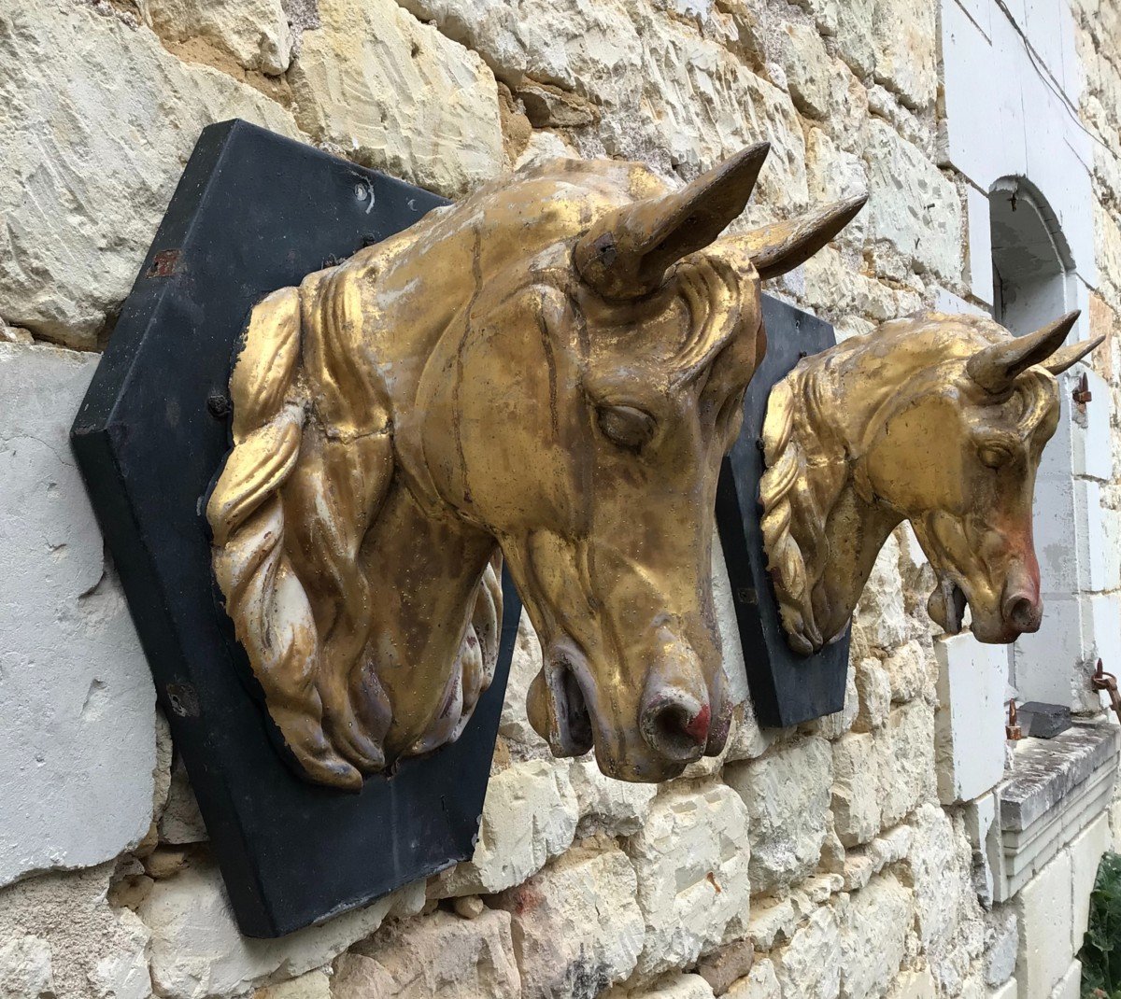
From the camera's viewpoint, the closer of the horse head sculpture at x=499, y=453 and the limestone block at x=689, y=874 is the horse head sculpture.
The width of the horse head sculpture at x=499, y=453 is 1.4ft.
